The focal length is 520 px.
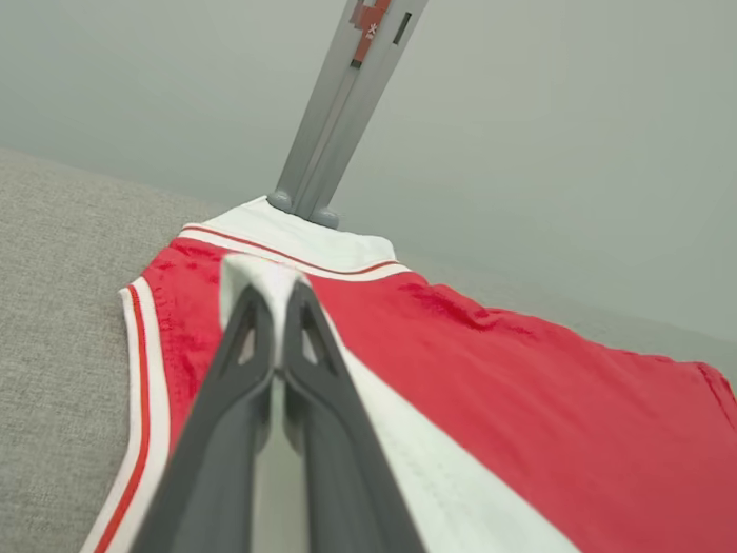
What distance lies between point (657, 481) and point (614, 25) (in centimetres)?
54.5

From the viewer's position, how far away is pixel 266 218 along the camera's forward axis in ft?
1.224

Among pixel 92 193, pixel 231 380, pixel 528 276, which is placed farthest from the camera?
pixel 528 276

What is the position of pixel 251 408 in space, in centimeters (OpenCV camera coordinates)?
(-1.7, 1.9, 7.3)

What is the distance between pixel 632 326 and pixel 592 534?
29.5 centimetres

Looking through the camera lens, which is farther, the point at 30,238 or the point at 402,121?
the point at 402,121

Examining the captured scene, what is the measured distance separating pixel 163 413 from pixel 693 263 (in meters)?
0.974

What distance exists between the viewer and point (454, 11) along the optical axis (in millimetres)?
592

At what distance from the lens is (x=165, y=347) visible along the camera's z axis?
0.717 feet

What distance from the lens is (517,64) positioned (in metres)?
0.651

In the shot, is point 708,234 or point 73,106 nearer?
point 73,106

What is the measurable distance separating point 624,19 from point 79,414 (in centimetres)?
71.7

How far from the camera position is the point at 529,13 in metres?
0.615

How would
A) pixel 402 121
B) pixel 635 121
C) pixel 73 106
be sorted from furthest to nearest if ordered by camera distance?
1. pixel 635 121
2. pixel 402 121
3. pixel 73 106

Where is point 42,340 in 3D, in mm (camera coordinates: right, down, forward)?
(-138, 28, 197)

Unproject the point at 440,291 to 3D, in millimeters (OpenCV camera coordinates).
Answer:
(46, 9, 352)

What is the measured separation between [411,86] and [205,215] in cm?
37.6

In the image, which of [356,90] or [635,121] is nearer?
[356,90]

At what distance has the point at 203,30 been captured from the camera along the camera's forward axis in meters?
0.540

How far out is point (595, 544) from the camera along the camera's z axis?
9.94 inches

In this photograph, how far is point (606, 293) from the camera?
94.5 centimetres

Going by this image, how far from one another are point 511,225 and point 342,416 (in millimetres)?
762

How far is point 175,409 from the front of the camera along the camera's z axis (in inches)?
7.75
